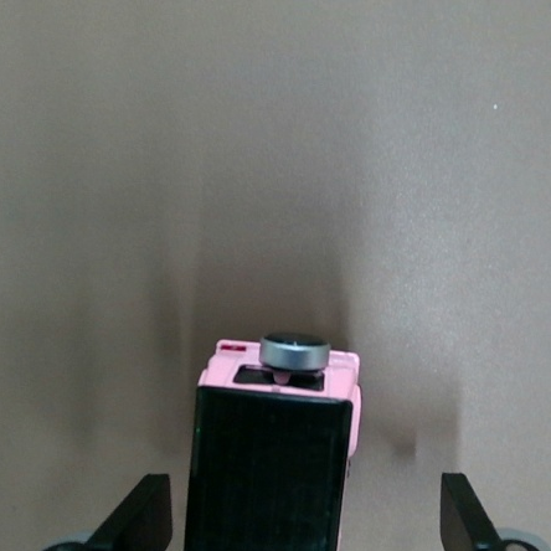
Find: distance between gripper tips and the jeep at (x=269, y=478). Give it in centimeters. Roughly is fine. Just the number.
4
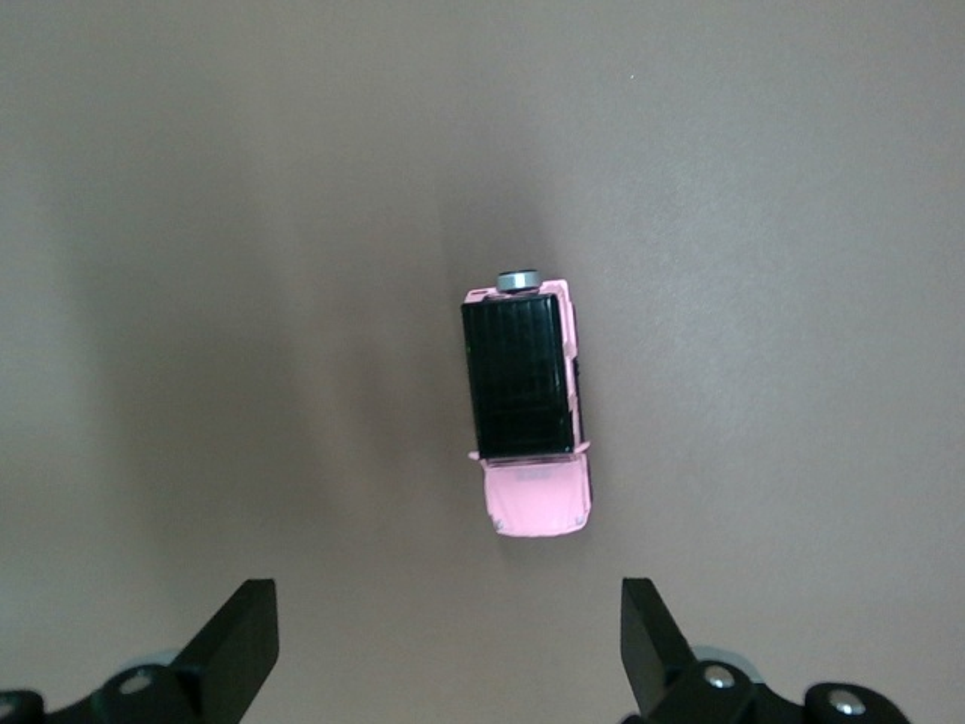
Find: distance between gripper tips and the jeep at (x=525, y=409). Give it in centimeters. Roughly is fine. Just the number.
11
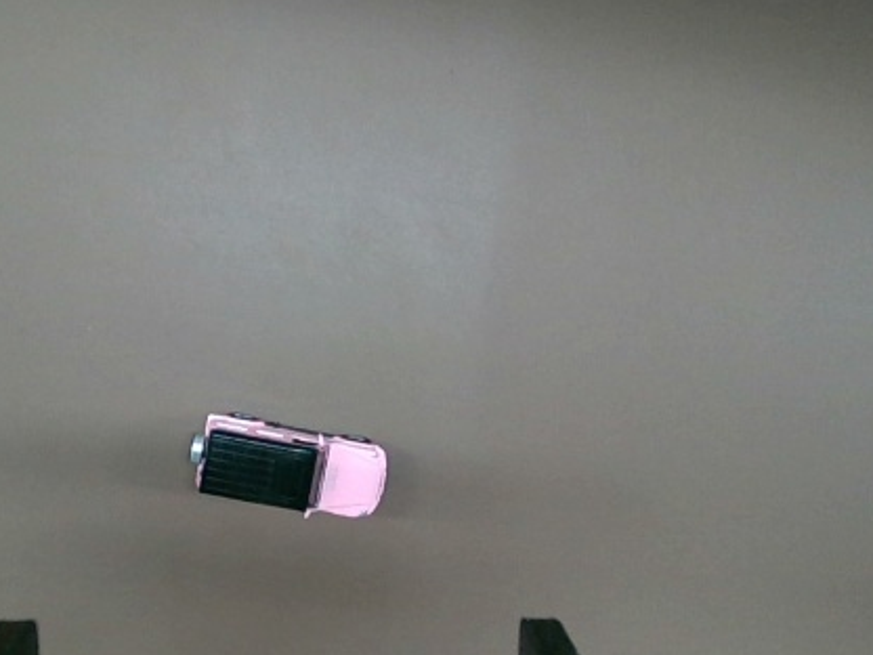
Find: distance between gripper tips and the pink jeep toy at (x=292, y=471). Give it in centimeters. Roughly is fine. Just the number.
36
